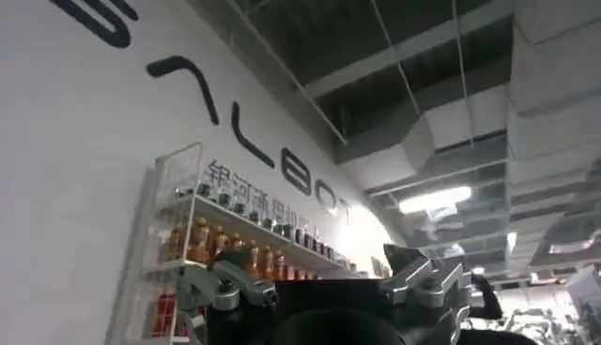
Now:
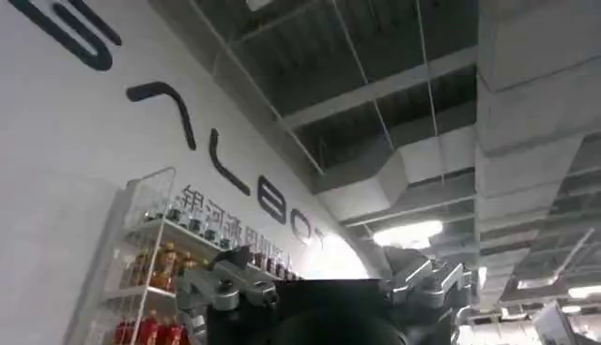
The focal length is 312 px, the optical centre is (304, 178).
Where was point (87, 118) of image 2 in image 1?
[112, 97]
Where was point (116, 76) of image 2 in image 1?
[136, 52]
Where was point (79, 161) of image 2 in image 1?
[108, 141]
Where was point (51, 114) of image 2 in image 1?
[77, 95]
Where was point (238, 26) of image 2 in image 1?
out of view
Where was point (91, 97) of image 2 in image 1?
[113, 76]
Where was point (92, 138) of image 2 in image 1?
[118, 117]
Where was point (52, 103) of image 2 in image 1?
[77, 84]
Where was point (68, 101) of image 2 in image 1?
[91, 81]
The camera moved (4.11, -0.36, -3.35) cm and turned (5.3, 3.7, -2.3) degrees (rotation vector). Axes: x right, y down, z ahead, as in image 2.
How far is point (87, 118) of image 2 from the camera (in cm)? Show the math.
Same point in image 1: (112, 97)
Lens distortion: small
Corrected for the turn = (112, 97) rotated by (-5.3, -3.7, 2.3) degrees = (90, 116)
Shift in x = 90 - 87 = 3 px, too small to triangulate
Depth by eye ≈ 157.9 cm
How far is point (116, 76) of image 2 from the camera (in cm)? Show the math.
Same point in image 1: (136, 52)
Lens distortion: small
Corrected for the turn = (136, 52) rotated by (-5.3, -3.7, 2.3) degrees = (120, 74)
Shift in x = 120 - 116 = 4 px, too small to triangulate
Depth by eye ≈ 184.6 cm
